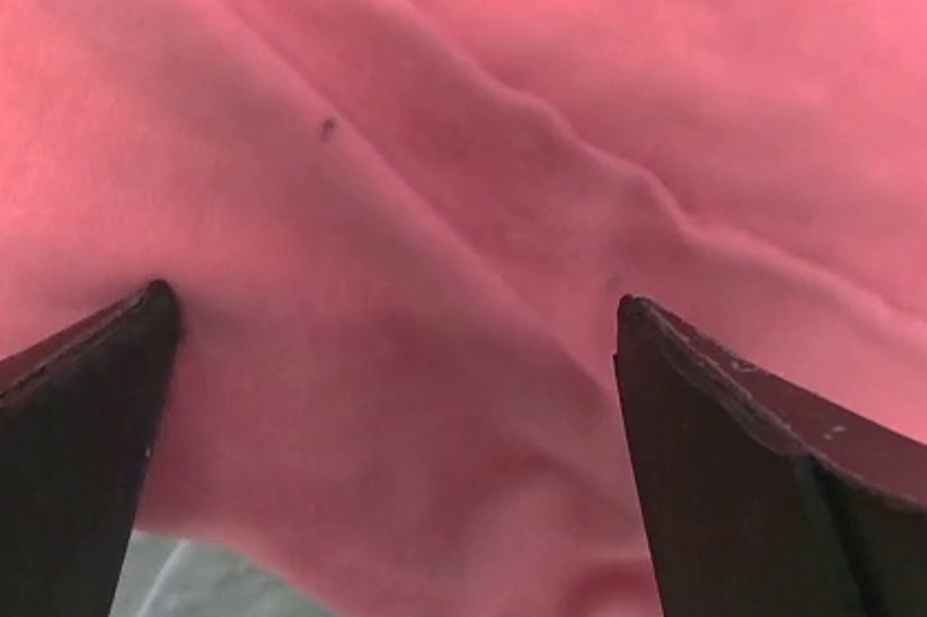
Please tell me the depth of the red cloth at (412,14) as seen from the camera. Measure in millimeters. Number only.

152

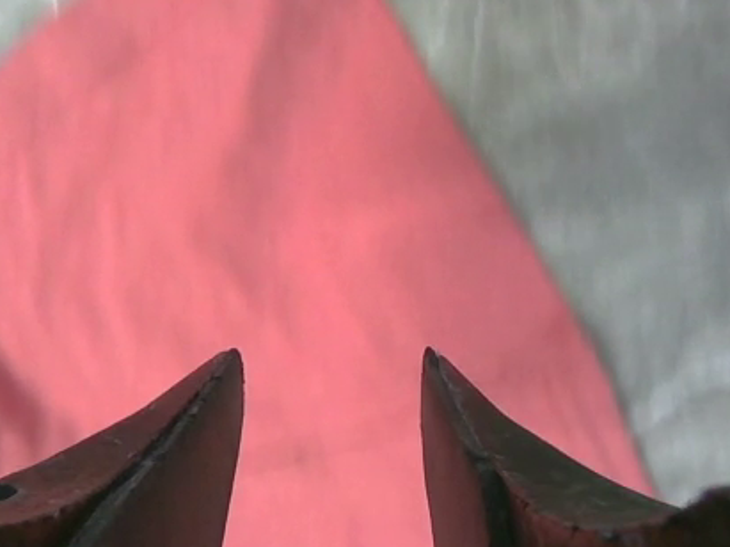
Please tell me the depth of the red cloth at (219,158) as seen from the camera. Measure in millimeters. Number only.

212

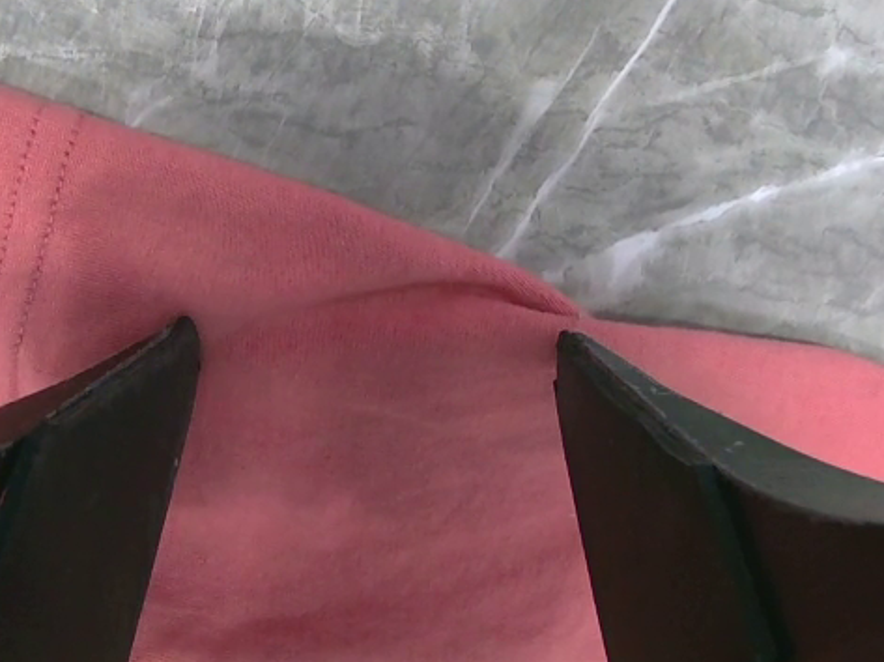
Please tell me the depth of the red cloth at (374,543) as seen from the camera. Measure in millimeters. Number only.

172

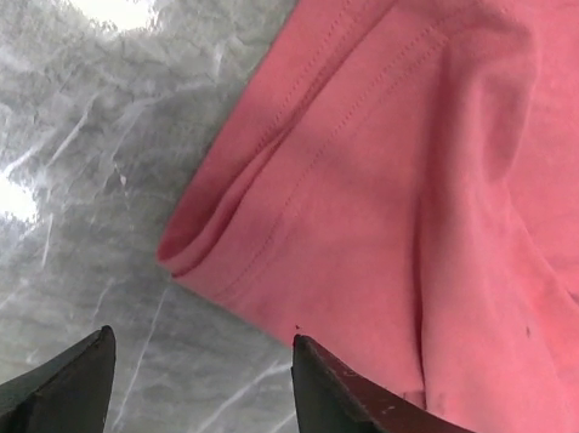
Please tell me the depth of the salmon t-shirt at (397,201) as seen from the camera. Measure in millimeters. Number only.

191

